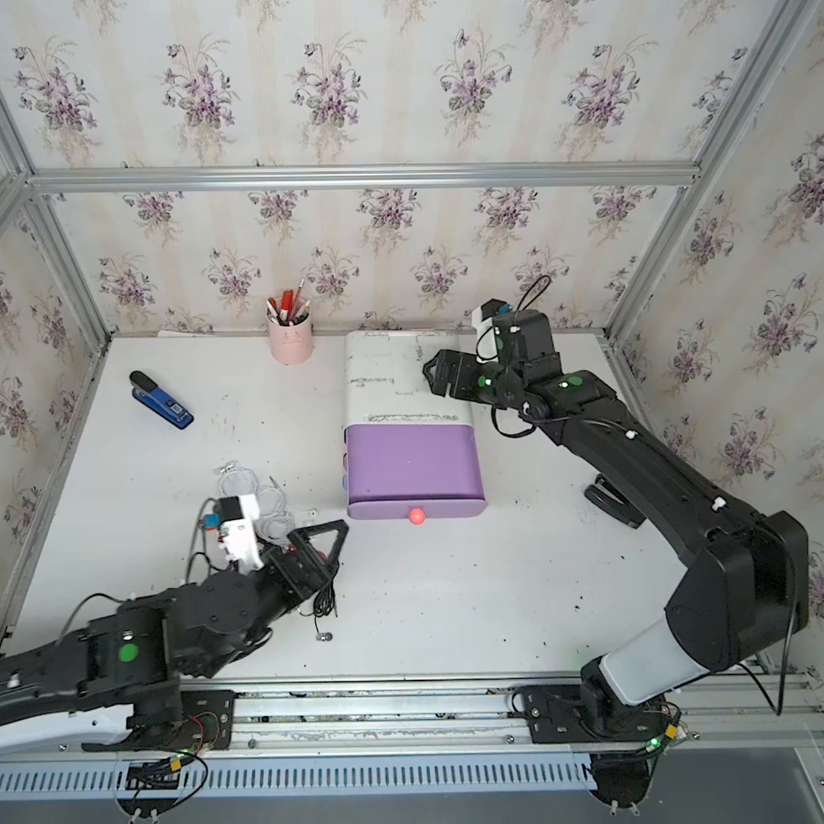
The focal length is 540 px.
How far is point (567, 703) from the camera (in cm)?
75.4
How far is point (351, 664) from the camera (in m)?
0.800
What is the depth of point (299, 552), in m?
0.578
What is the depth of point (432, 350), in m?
0.893
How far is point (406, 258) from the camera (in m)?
1.131
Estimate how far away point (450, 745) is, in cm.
73.4
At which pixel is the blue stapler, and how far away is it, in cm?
(146, 391), 107.1 cm
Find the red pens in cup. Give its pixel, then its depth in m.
(285, 310), 1.131 m
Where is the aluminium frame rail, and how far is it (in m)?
(41, 180), 0.949 m
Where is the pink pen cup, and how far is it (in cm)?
(291, 342), 111.6 cm
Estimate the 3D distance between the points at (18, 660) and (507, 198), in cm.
102.0
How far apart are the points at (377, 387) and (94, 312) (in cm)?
71.7
